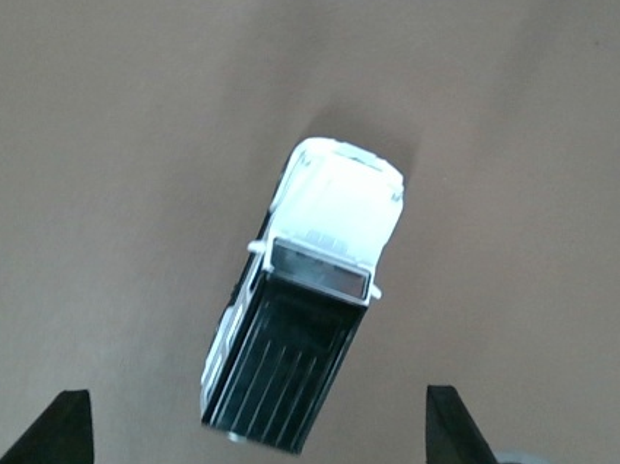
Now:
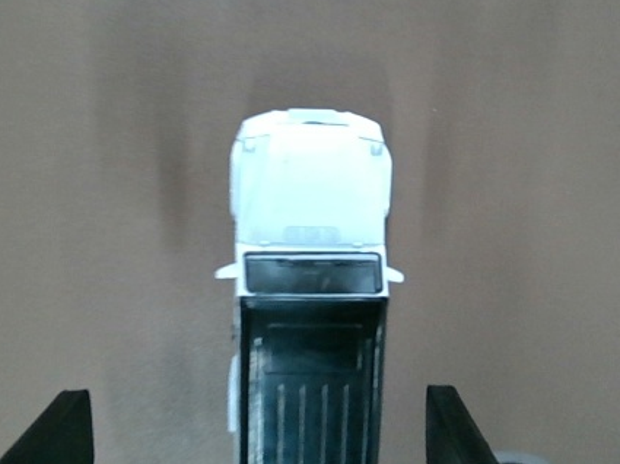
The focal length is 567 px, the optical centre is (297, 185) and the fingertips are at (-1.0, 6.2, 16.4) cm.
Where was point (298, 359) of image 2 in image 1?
[288, 327]
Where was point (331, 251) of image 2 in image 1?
[337, 259]
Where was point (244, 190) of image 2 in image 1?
[290, 190]
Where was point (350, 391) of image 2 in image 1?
[316, 363]
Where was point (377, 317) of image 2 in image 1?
[355, 317]
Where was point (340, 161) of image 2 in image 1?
[367, 195]
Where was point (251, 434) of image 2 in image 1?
[233, 370]
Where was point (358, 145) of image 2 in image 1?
[384, 189]
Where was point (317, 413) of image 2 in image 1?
[286, 371]
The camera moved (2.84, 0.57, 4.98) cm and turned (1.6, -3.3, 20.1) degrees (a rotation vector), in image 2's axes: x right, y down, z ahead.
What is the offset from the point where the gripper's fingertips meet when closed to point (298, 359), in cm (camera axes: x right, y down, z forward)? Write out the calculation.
Same point in image 1: (288, 327)
Lens distortion: small
With the camera's turn undone = (288, 327) rotated by (-1.6, 3.3, -20.1) degrees = (373, 333)
Parallax in x = 373 − 298 = 75 px
Pixels from centre = 373 − 297 = 76 px
Depth = (focal length × move right − pixels from centre × move ahead) ÷ parallax = (567 × 2.84 − 76 × 4.98) ÷ 75 = (1610.28 − 378.48) ÷ 75 = 1231.8 ÷ 75 = 16.4 cm
Right of the camera = (x − centre x) × depth ÷ focal length = (298 − 297) × 16.4 ÷ 567 = 0.0 cm
Down from the camera = (y − centre y) × depth ÷ focal length = (359 − 185) × 16.4 ÷ 567 = 5.0 cm
From the fingertips = (right, down, depth) − fingertips = (0.0, 5.0, 16.4) − (-1.0, 6.2, 16.4) = (1.0, -1.2, 0.0) cm
Would closing now pinch that exact spot? maybe
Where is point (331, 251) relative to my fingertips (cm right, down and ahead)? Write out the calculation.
Same point in image 1: (337, 259)
Lens distortion: small
With the camera's turn undone = (337, 259) rotated by (-1.6, 3.3, -20.1) degrees = (396, 251)
Parallax in x = 396 − 331 = 65 px
Pixels from centre = 396 − 297 = 99 px
Depth = (focal length × move right − pixels from centre × move ahead) ÷ parallax = (567 × 2.84 − 99 × 4.98) ÷ 65 = (1610.28 − 493.02) ÷ 65 = 1117.26 ÷ 65 = 17.2 cm
Right of the camera = (x − centre x) × depth ÷ focal length = (331 − 297) × 17.2 ÷ 567 = 1.0 cm
Down from the camera = (y − centre y) × depth ÷ focal length = (251 − 185) × 17.2 ÷ 567 = 2.0 cm
From the fingertips = (right, down, depth) − fingertips = (1.0, 2.0, 17.2) − (-1.0, 6.2, 16.4) = (2.0, -4.2, 0.8) cm
Would closing now pinch that exact spot? no
